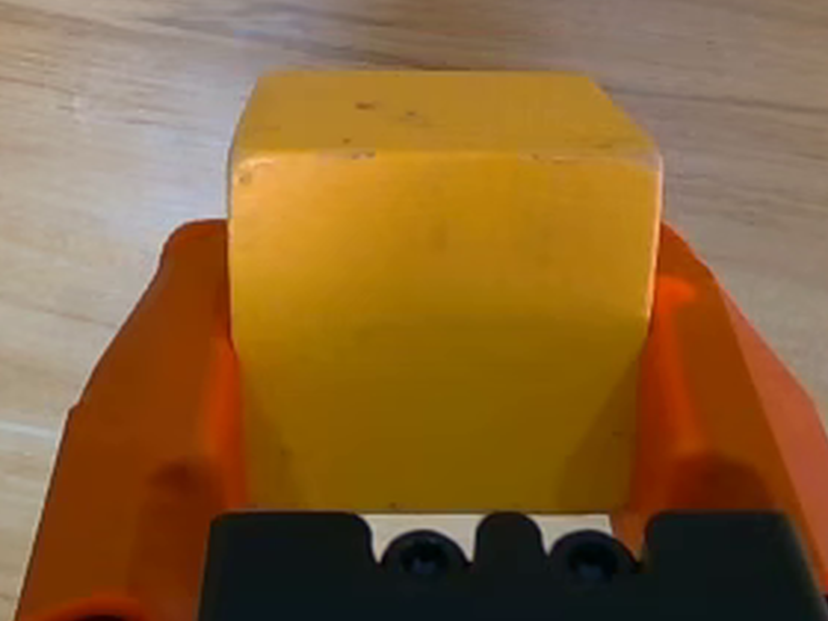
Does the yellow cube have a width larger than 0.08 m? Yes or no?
No.
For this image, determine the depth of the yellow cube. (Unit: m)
The photo places the yellow cube at a depth of 0.112 m.
